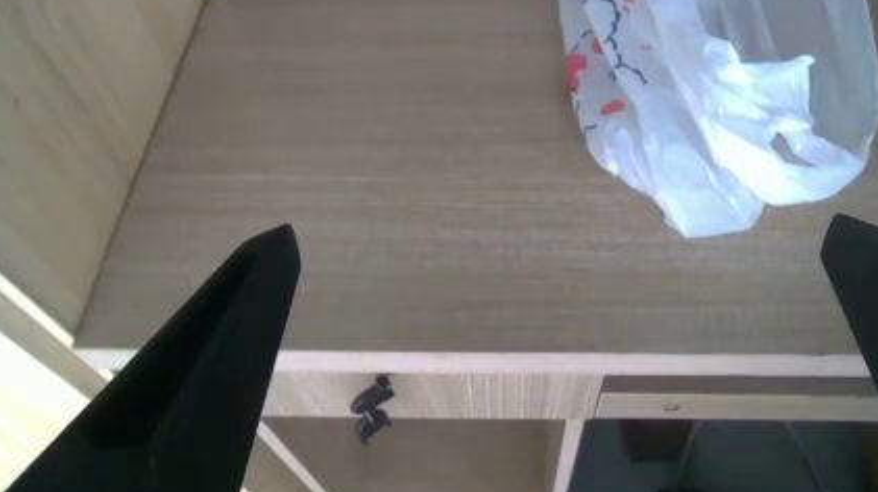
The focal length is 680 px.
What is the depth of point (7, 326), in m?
0.339
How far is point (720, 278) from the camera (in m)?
0.415
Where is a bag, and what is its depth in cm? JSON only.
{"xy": [714, 40], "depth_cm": 34.8}
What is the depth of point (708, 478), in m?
1.030
